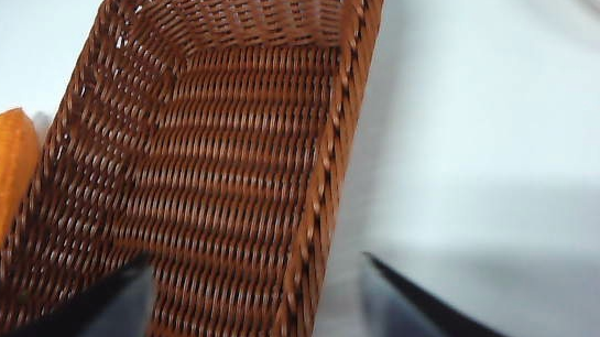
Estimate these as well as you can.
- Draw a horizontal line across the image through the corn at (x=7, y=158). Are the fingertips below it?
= yes
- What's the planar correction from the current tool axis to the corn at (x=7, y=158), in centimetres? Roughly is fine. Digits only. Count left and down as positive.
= [+18, +5]
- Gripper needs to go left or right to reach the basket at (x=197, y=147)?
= left
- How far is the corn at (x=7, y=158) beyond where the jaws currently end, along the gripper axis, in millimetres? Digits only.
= 242
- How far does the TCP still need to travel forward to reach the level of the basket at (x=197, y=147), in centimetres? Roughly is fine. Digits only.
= 22
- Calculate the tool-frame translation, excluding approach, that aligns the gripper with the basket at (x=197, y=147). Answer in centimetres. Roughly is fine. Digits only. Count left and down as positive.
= [+4, +4]
